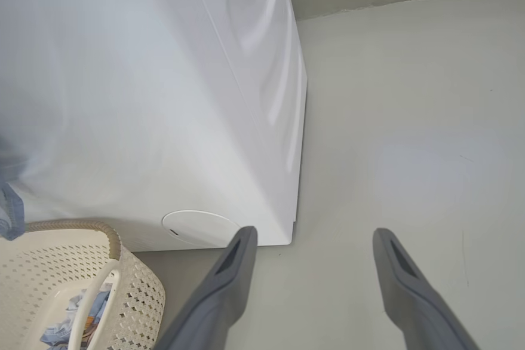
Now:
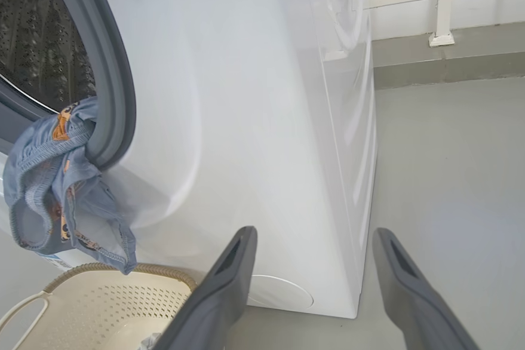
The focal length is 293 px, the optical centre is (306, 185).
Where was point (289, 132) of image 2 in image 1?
[147, 25]
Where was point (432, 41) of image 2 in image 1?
out of view
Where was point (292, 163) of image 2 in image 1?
[164, 68]
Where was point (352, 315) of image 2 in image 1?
[287, 241]
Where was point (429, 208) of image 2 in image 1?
[358, 132]
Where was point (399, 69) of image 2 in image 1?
out of view
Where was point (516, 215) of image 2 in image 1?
[437, 130]
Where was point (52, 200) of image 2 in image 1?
out of view
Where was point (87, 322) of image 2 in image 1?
[13, 293]
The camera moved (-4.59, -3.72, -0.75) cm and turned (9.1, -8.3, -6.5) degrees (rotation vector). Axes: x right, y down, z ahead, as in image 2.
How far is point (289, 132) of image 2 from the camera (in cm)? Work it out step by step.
In image 1: (147, 25)
Lens distortion: small
Corrected for the turn = (147, 25) rotated by (-9.1, 8.3, 6.5) degrees = (221, 76)
Disparity in x = 221 - 289 = -68 px
Pixels from centre = 221 - 306 = -85 px
Depth = (focal length * move right - pixels from centre * move ahead) / disparity = (293 * (-4.59) - (-85) * (-0.75)) / (-68) = (-1344.87 - 63.75) / (-68) = -1408.62 / (-68) = 20.7 cm
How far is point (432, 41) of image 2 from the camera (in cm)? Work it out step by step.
In image 1: out of view, so can't triangulate
Depth: about 82.5 cm
